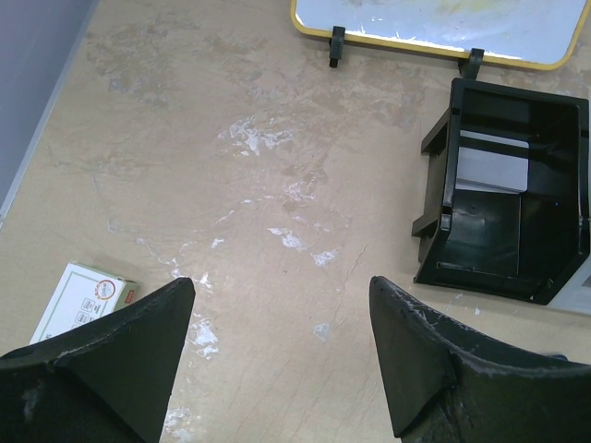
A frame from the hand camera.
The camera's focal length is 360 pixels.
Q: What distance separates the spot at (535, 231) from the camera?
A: 13.3 in
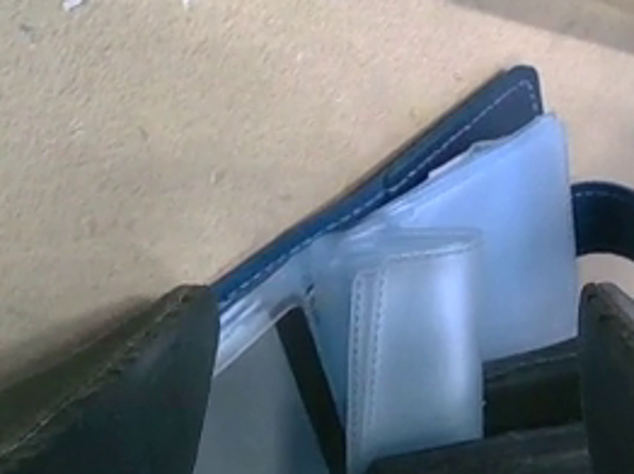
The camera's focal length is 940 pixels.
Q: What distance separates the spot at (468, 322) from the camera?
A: 6.7 in
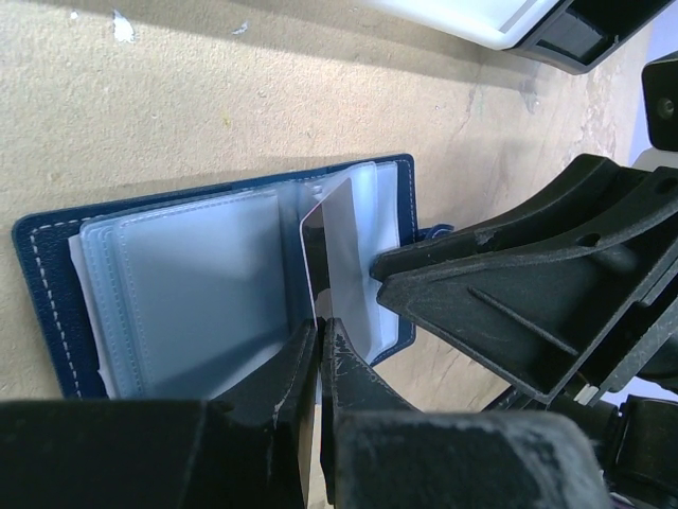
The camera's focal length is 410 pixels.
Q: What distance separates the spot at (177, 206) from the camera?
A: 4.7 in
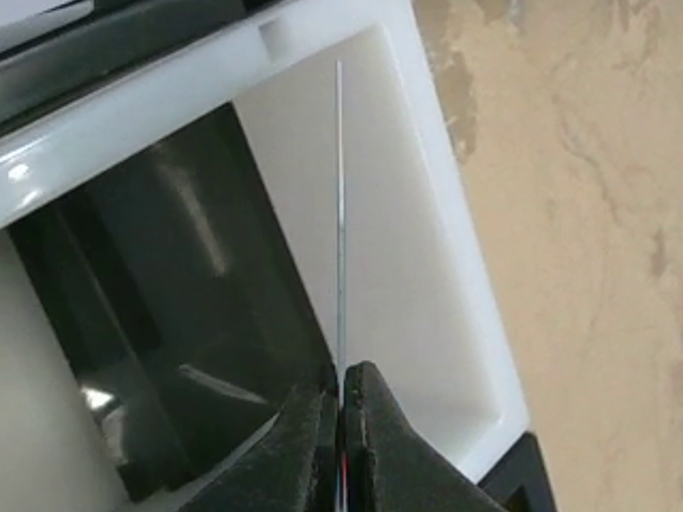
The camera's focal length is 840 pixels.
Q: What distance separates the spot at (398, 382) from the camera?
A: 8.7 in
